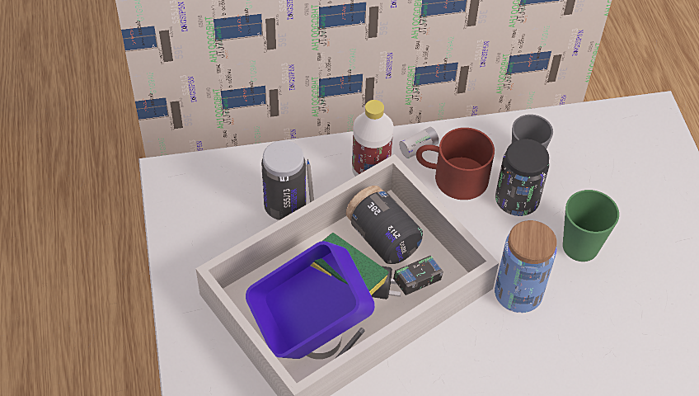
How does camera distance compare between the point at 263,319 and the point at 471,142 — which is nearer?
the point at 263,319

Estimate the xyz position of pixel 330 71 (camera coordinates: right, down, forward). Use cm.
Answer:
(-3.9, -25.8, 233.4)

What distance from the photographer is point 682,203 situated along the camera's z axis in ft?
6.287

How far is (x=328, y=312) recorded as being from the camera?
170.2 centimetres

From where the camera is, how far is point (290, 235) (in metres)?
1.811

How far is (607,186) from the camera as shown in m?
1.933

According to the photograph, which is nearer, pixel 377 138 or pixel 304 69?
pixel 377 138

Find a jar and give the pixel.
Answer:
[384, 224]

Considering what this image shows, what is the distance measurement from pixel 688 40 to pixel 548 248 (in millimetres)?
1618

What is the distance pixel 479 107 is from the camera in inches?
99.07

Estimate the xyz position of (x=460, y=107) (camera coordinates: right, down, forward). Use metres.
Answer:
(0.242, -0.197, 2.504)

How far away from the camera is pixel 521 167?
1.800 m

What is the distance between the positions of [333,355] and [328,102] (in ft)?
2.660

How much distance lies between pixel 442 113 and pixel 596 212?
73.5cm

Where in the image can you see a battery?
[418,141]

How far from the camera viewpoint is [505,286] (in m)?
1.741

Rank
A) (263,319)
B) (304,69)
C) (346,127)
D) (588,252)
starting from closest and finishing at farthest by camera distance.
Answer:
(263,319), (588,252), (304,69), (346,127)

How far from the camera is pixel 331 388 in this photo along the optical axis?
167.5 cm

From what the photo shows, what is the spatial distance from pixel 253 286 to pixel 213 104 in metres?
0.746
